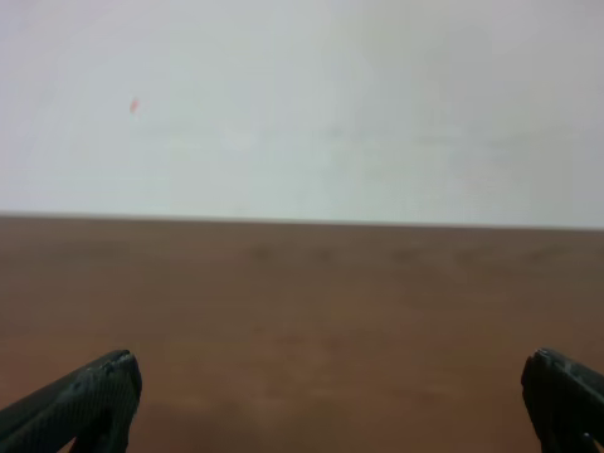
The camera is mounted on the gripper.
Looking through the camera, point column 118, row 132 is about 23.2 in away.
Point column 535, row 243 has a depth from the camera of 24.6 in.
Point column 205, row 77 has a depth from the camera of 22.0 in.
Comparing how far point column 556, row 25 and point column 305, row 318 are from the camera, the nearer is point column 305, row 318.
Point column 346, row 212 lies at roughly 25.6 in from the camera.
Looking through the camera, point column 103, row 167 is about 24.0 in away.
